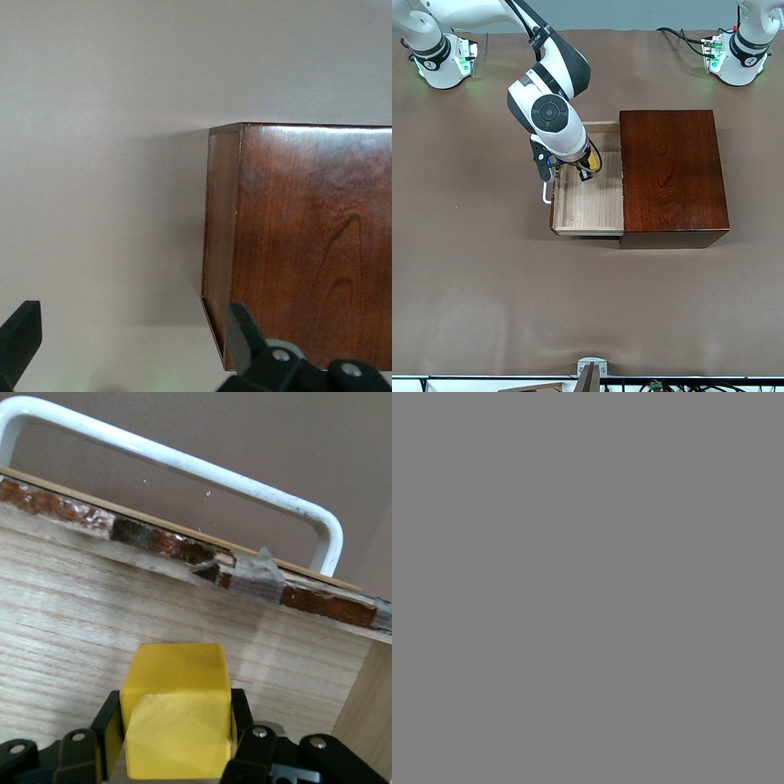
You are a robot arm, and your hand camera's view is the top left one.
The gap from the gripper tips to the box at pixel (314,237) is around 33.7 cm.
